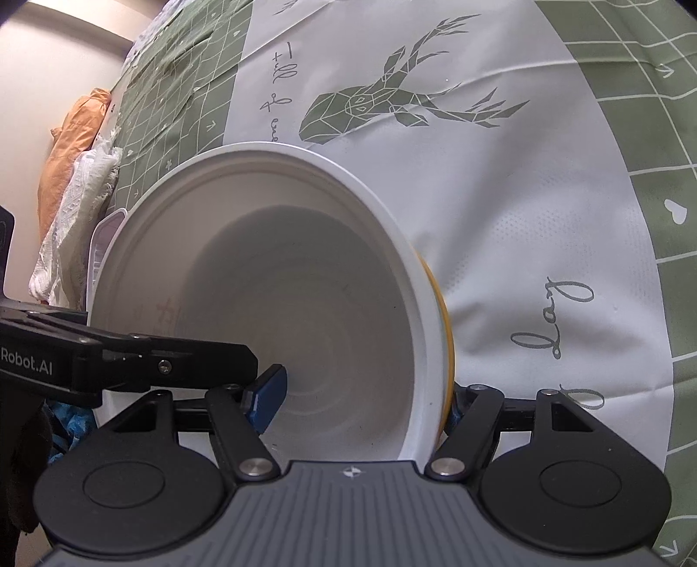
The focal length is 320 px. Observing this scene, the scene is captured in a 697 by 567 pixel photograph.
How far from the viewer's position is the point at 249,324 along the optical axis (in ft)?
0.47

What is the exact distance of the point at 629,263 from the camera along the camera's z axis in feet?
0.37

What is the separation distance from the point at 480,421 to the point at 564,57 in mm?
213

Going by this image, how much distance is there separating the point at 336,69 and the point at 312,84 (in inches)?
1.01

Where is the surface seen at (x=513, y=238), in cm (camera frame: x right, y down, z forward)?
(8.1, -2.8, 14.8)

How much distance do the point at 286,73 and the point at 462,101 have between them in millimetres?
181

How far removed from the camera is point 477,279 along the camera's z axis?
0.508 ft

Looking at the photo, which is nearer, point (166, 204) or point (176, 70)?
point (166, 204)

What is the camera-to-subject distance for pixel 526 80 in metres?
0.14

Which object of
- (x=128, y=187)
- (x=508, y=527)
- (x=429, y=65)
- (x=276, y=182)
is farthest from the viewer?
(x=128, y=187)

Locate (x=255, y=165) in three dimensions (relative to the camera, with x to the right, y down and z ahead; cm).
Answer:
(-3.2, -4.2, 9.8)

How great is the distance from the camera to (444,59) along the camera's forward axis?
172mm

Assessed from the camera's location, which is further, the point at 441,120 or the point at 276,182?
the point at 441,120

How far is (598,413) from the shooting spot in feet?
0.37

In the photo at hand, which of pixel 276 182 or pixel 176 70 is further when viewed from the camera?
pixel 176 70

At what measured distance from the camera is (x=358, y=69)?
0.687 feet

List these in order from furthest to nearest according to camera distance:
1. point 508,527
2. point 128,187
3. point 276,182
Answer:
point 128,187 → point 276,182 → point 508,527

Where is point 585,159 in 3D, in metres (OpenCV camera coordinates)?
(0.123, -0.070, 0.128)

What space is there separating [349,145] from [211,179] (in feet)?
0.42

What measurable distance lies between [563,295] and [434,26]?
211mm

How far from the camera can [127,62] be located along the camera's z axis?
850mm

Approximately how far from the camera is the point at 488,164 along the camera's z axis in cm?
15.5

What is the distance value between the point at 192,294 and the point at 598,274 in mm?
190
